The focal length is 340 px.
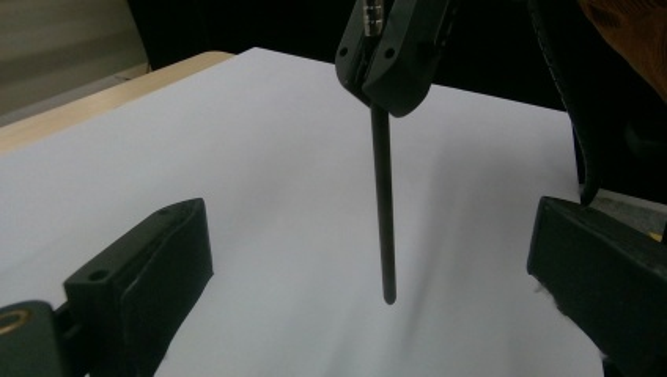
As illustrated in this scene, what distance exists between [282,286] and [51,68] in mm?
1605

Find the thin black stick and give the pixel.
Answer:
[383, 204]

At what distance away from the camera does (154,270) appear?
0.062m

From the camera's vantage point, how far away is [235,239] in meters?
0.251

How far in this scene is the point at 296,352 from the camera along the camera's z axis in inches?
7.44

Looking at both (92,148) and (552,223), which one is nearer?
(552,223)

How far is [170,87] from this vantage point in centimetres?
45.2

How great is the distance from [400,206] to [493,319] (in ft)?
0.366

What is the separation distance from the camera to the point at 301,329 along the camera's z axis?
0.200 metres

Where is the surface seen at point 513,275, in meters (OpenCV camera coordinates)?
(0.128, 0.062, 0.239)

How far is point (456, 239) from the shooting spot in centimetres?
26.4

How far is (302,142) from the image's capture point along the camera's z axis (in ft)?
1.189

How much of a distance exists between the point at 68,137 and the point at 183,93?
0.463 feet

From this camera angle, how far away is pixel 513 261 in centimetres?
24.9

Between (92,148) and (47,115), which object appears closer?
(92,148)

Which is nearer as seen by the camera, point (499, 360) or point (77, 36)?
point (499, 360)

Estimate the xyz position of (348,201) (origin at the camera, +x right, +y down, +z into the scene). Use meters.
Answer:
(0.013, 0.012, 0.291)

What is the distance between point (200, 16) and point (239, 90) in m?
1.085
